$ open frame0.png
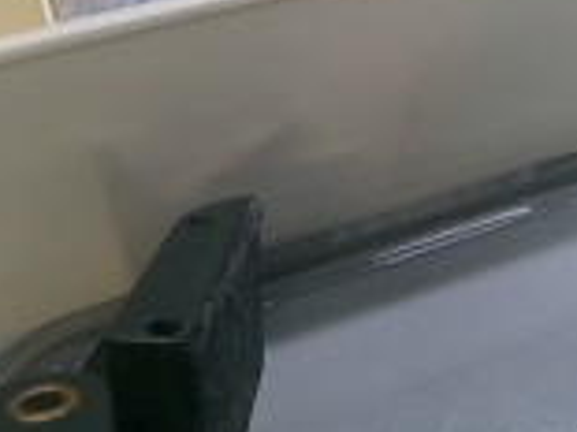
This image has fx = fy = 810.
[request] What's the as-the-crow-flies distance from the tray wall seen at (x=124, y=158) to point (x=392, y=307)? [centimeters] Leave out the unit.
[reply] 6.8
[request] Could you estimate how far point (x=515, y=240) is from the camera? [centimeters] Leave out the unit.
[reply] 18.3
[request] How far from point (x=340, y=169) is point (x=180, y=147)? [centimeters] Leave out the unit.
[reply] 3.6
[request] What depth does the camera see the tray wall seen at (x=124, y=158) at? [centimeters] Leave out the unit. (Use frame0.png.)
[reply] 13.5
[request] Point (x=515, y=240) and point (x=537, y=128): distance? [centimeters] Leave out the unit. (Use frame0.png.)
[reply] 2.6
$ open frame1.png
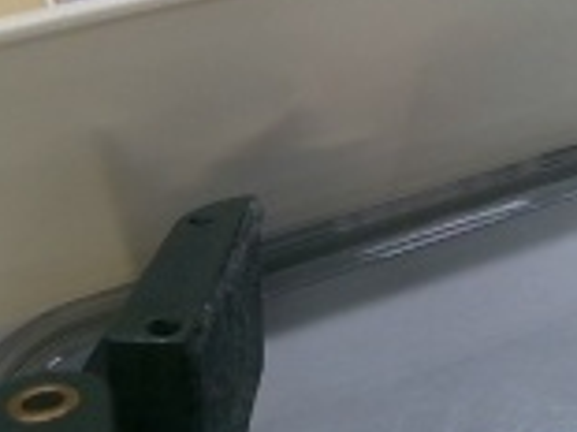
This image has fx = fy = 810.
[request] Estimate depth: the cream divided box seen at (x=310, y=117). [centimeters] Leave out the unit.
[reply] 14.4
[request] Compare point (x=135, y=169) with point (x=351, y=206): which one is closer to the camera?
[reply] point (x=135, y=169)
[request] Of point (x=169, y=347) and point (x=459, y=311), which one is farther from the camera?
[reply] point (x=459, y=311)
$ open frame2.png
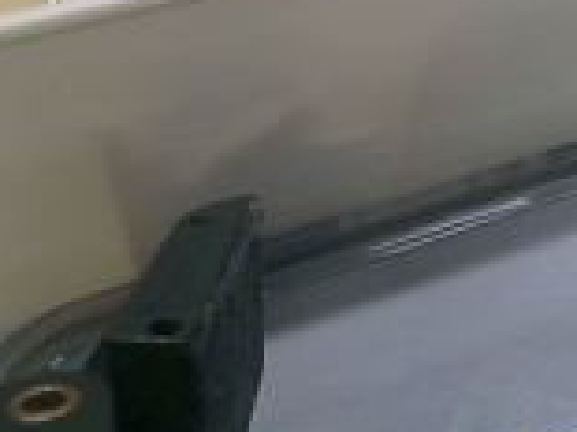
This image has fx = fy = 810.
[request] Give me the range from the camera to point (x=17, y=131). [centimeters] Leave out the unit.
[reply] 12.1
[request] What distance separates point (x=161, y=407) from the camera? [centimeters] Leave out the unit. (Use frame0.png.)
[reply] 7.1
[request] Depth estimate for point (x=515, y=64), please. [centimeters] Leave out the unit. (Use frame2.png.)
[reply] 15.2
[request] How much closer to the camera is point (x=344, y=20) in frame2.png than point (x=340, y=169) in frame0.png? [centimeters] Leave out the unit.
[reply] 3.5
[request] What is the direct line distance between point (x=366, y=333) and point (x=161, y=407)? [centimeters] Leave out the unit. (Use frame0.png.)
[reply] 10.2
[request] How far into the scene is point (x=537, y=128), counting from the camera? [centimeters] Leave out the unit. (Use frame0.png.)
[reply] 17.7
